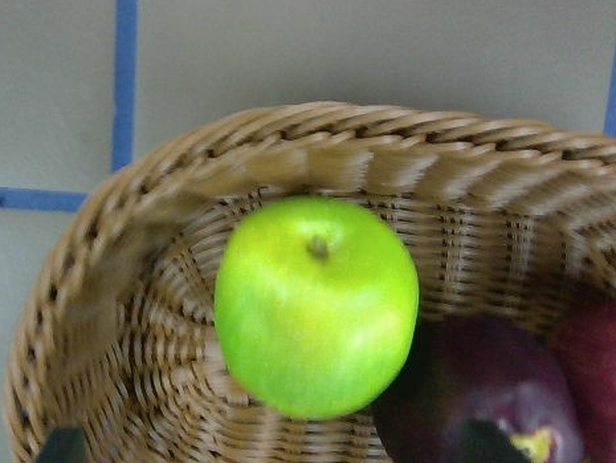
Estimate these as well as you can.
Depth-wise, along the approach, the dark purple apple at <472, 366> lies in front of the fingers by 8 cm.
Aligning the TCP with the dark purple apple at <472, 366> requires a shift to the right.
